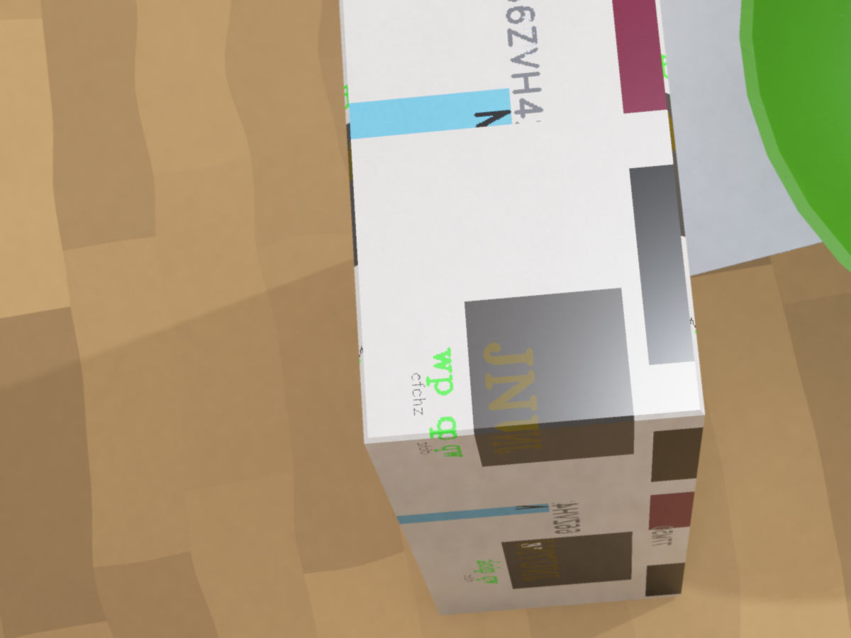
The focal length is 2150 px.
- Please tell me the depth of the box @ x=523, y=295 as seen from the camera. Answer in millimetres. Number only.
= 375
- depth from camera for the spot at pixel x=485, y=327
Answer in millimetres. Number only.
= 374
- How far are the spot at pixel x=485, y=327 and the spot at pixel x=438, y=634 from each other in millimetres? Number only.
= 167
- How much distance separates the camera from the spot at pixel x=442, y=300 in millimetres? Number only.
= 376
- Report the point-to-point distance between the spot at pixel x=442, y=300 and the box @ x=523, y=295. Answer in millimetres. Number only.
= 14
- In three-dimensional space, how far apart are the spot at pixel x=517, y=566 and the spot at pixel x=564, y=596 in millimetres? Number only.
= 40
